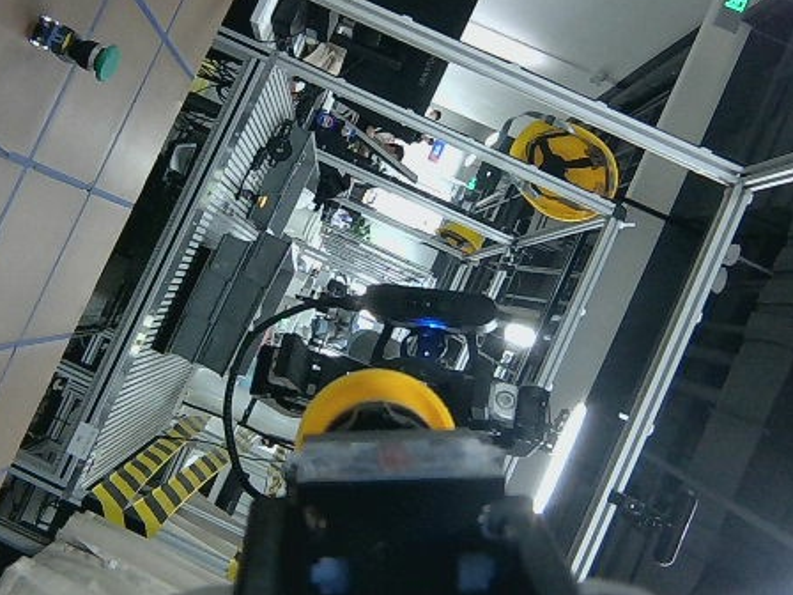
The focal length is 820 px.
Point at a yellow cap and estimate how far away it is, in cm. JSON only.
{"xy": [374, 385], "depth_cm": 19.6}
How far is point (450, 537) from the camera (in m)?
0.140
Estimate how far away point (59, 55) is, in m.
0.822
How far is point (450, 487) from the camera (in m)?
0.141
